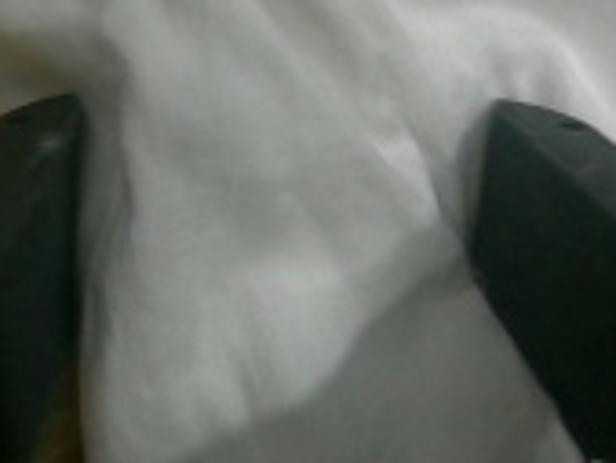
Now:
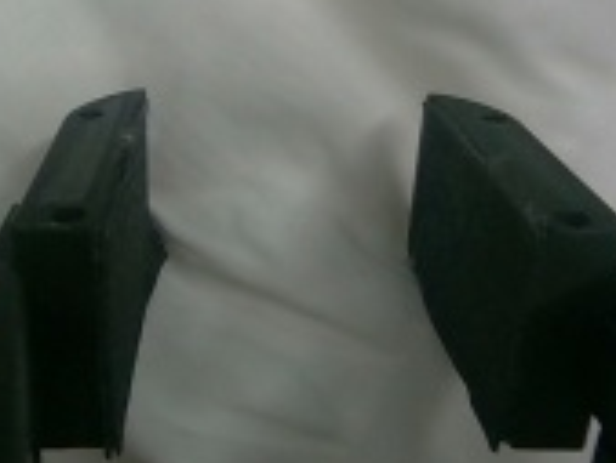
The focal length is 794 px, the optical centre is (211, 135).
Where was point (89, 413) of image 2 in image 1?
on the gripper
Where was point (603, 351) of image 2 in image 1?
on the gripper
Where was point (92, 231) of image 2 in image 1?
on the gripper
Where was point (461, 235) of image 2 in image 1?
on the gripper
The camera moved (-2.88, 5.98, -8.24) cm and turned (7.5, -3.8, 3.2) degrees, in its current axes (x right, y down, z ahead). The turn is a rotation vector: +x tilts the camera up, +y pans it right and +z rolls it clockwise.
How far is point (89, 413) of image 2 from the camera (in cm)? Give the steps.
In image 1: it moves with the camera, so can't triangulate
Estimated depth ≈ 8.2 cm
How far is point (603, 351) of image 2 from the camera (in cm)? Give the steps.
In image 1: it moves with the camera, so can't triangulate
Estimated depth ≈ 7.6 cm
